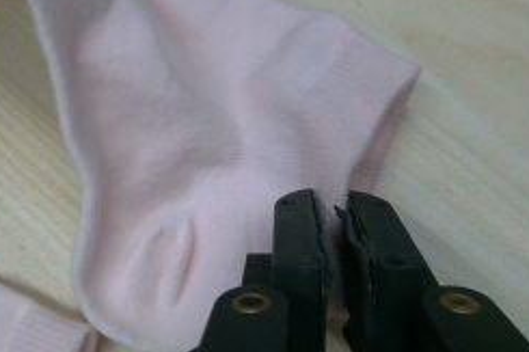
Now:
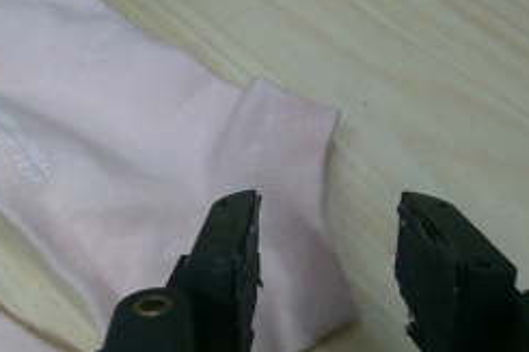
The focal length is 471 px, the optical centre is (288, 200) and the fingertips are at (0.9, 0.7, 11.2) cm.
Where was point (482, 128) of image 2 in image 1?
[495, 20]
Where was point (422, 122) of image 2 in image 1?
[425, 18]
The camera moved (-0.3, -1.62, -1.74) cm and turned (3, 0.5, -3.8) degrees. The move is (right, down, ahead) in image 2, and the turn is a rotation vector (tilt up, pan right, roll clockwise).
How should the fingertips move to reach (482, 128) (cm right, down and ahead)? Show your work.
Same point in image 1: (495, 20)
Lens distortion: small
Corrected for the turn = (495, 20) rotated by (-3, -0.5, 3.8) degrees = (497, 62)
Shift in y = 62 - 128 = -66 px
Pixels from centre = 62 - 200 = -138 px
Depth = (focal length · move down - pixels from centre · move ahead) / shift = (471 · (-1.62) - (-138) · (-1.74)) / (-66) = (-763.02 - 240.12) / (-66) = -1003.14 / (-66) = 15.2 cm
Right of the camera = (x - centre x) · depth / focal length = (482 - 288) · 15.2 / 471 = 6.3 cm
Down from the camera = (y - centre y) · depth / focal length = (128 - 200) · 15.2 / 471 = -2.3 cm
From the fingertips = (right, down, depth) - fingertips = (6.3, -2.3, 15.2) - (0.9, 0.7, 11.2) = (5.4, -3.0, 4.0) cm
Would closing now pinch that exact spot? no
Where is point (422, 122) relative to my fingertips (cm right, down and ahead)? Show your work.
Same point in image 1: (425, 18)
Lens distortion: small
Corrected for the turn = (425, 18) rotated by (-3, -0.5, 3.8) degrees = (429, 55)
Shift in y = 55 - 122 = -67 px
Pixels from centre = 55 - 200 = -145 px
Depth = (focal length · move down - pixels from centre · move ahead) / shift = (471 · (-1.62) - (-145) · (-1.74)) / (-67) = (-763.02 - 252.3) / (-67) = -1015.32 / (-67) = 15.2 cm
Right of the camera = (x - centre x) · depth / focal length = (422 - 288) · 15.2 / 471 = 4.3 cm
Down from the camera = (y - centre y) · depth / focal length = (122 - 200) · 15.2 / 471 = -2.5 cm
From the fingertips = (right, down, depth) - fingertips = (4.3, -2.5, 15.2) - (0.9, 0.7, 11.2) = (3.4, -3.2, 4.0) cm
Would closing now pinch that exact spot? no
